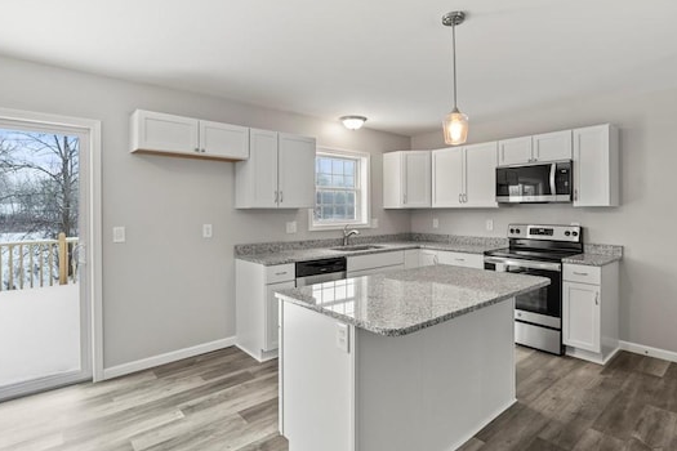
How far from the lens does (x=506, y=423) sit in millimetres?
2487

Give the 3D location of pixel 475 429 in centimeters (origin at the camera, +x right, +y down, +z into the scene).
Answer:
(83, 124, 238)

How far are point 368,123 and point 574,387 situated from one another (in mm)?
3441

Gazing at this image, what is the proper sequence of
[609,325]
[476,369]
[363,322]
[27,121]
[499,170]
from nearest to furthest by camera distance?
[363,322], [476,369], [27,121], [609,325], [499,170]

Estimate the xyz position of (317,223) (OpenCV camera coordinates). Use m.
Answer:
(-0.24, -0.03, 4.72)

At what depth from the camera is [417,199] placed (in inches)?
200

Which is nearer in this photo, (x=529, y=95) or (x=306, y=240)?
(x=529, y=95)

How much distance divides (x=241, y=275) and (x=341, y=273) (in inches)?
38.8

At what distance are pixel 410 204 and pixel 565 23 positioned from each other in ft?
10.0

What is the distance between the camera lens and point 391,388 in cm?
187

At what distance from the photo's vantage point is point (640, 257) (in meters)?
3.55

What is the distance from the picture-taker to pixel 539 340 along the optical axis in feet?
12.1

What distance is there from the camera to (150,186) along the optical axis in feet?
11.3

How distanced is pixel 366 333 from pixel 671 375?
3007mm

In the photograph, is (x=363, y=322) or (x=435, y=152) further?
(x=435, y=152)

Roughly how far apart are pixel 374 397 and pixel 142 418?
1738 mm

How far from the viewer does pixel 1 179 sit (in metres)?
2.96

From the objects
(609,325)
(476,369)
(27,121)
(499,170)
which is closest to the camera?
(476,369)

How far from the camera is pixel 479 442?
230cm

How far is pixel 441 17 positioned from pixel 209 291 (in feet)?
10.1

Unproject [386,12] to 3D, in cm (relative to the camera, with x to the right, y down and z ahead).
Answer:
(27, -120, 212)

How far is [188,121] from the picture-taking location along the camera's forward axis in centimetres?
336

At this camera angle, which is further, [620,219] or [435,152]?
[435,152]
